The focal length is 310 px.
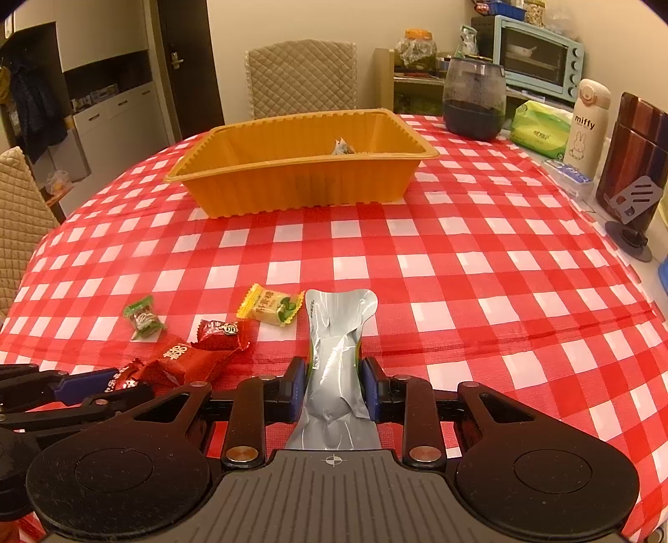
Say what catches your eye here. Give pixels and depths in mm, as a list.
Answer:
- bench (479, 292): 231 mm

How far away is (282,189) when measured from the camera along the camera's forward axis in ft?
0.976

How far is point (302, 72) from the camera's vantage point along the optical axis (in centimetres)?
99.7

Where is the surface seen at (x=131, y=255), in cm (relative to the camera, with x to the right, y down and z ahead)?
(-22.5, -3.7, 29.4)

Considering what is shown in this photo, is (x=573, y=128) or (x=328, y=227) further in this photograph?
(x=573, y=128)

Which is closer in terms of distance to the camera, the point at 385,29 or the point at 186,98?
the point at 385,29

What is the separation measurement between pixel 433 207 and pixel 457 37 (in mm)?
1327

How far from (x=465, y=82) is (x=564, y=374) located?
513 millimetres

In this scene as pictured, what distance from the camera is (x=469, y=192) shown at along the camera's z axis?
34.4 centimetres

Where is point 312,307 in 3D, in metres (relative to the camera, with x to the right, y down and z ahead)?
(-0.011, 0.010, 0.163)

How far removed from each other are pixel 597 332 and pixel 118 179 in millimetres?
756

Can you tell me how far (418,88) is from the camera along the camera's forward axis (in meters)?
1.193

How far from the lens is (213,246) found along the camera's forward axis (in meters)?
0.291

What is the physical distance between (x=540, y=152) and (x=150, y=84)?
10.598ft

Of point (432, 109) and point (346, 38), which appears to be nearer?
point (346, 38)

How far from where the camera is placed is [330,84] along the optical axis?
103.0 centimetres

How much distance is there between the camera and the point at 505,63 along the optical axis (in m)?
0.837

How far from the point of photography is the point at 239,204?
30.9cm
